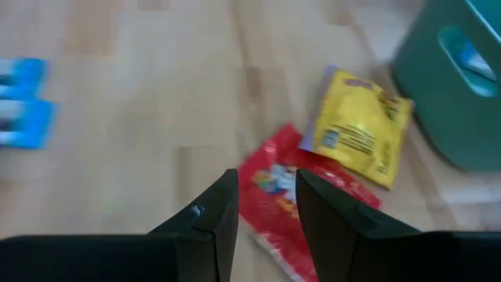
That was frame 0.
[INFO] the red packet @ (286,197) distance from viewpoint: 0.157 m.
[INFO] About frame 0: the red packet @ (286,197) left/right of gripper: Right.
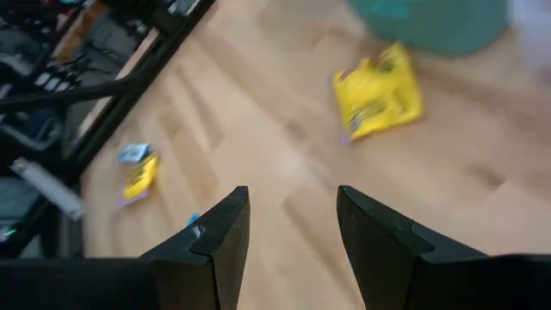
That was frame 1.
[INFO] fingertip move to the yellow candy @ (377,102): Right by 0.073 m, then up by 0.014 m, then forward by 0.131 m.
